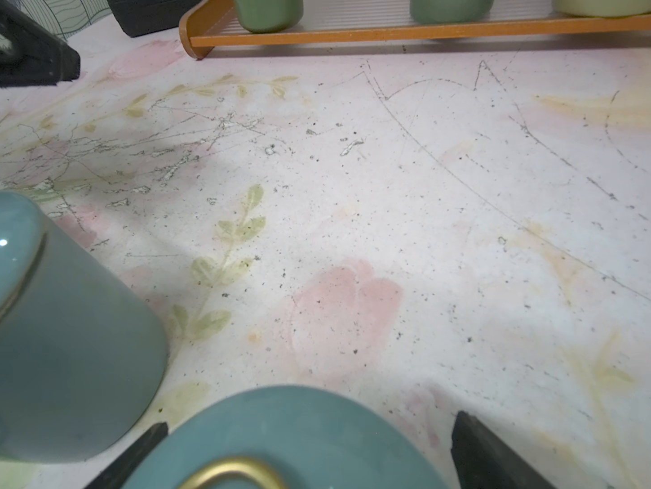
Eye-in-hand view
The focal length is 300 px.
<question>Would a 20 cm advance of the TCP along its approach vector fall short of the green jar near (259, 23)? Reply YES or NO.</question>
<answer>YES</answer>
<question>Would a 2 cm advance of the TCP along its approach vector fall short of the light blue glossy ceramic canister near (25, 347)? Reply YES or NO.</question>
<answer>NO</answer>
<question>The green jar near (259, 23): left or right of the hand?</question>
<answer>left</answer>
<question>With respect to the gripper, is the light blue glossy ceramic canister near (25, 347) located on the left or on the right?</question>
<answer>left</answer>
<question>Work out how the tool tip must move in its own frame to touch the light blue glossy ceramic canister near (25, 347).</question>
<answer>left by 8.9 cm / up by 2.5 cm / forward by 0.9 cm</answer>
